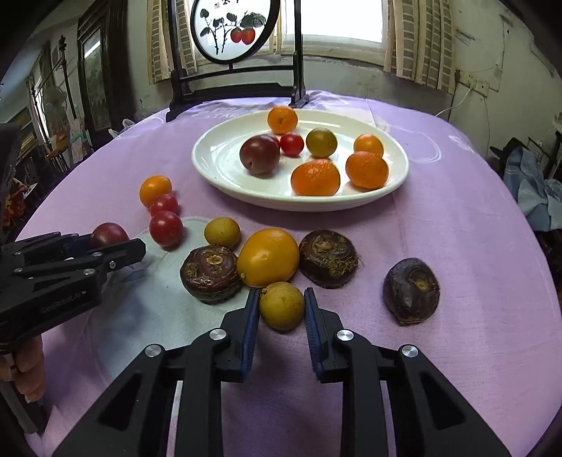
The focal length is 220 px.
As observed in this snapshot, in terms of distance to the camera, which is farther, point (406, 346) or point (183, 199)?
point (183, 199)

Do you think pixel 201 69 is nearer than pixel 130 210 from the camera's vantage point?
No

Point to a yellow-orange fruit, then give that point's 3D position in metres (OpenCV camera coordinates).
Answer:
(268, 256), at (-0.008, 0.010, 0.126)

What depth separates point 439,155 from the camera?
26.7 centimetres

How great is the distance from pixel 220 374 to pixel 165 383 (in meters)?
0.02

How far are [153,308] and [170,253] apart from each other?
0.05 meters

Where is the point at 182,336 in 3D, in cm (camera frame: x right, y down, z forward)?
(-6.5, 6.3, 12.0)

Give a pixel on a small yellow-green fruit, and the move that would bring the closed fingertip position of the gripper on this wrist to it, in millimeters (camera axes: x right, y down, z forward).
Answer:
(281, 305), offset (-2, -2, -20)

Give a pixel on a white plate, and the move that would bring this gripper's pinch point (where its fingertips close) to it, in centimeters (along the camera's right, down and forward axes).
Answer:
(218,165), offset (-7.7, -12.4, 10.9)

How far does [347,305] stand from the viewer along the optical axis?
13.3cm

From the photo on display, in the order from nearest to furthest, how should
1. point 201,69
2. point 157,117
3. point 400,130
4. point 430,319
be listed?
point 430,319 → point 400,130 → point 157,117 → point 201,69

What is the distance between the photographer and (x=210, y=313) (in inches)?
5.18

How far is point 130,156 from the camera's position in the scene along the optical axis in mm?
313

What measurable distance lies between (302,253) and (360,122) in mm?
260

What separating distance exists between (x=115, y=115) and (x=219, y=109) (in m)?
1.30

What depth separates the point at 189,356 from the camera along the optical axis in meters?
0.06

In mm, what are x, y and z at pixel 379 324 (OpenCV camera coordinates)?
(63, 55, 122)

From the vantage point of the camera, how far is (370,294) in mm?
138

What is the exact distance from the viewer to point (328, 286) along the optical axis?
13.9 centimetres

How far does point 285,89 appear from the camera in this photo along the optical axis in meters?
0.41
